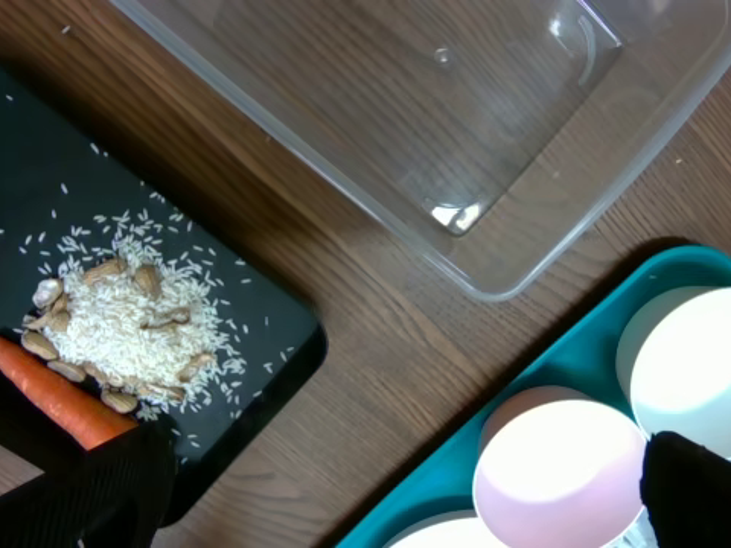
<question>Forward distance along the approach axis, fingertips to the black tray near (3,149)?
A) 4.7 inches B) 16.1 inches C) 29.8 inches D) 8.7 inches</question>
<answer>D) 8.7 inches</answer>
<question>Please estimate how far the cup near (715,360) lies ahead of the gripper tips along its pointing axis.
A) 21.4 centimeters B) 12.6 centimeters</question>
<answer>A) 21.4 centimeters</answer>
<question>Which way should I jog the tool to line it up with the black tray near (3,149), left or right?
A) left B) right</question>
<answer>A) left</answer>
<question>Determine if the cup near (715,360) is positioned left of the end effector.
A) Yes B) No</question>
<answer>B) No</answer>
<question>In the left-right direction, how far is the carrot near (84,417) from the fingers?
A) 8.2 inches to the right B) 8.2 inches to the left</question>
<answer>B) 8.2 inches to the left</answer>
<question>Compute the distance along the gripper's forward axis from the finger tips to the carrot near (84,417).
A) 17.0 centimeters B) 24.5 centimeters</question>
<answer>A) 17.0 centimeters</answer>
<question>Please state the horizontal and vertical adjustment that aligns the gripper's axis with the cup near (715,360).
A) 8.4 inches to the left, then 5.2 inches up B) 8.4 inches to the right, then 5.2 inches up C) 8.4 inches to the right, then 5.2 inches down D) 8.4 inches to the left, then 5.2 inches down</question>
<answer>C) 8.4 inches to the right, then 5.2 inches down</answer>
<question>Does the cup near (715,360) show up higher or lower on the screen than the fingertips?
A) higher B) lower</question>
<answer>A) higher</answer>
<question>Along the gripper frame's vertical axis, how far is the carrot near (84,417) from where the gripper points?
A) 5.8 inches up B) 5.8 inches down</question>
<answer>B) 5.8 inches down</answer>
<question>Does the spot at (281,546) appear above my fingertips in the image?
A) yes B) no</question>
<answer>B) no</answer>
